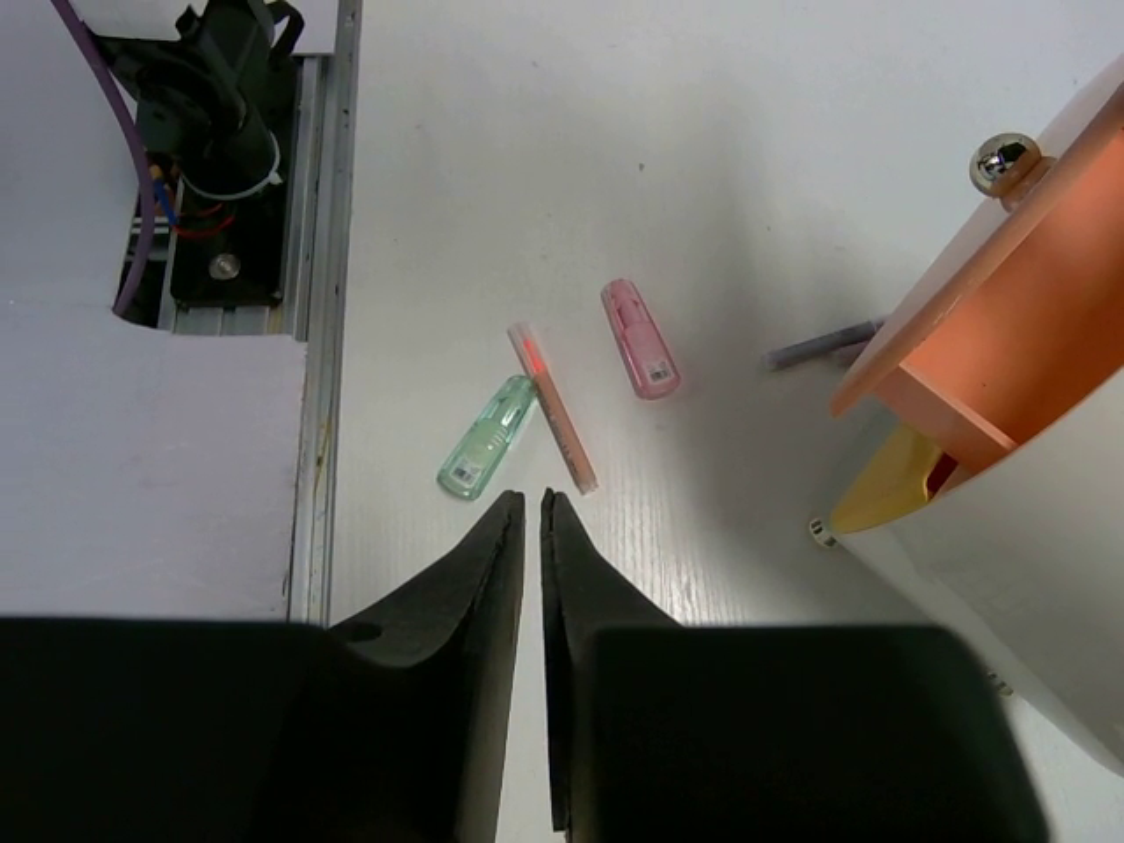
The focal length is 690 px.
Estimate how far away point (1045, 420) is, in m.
0.23
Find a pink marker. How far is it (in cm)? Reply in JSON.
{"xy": [645, 355], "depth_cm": 44.1}
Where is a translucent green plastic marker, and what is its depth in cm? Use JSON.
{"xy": [469, 466], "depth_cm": 41.7}
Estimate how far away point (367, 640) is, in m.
0.07
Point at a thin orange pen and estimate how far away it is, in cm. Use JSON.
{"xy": [520, 332], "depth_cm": 45.3}
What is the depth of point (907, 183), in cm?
51.0
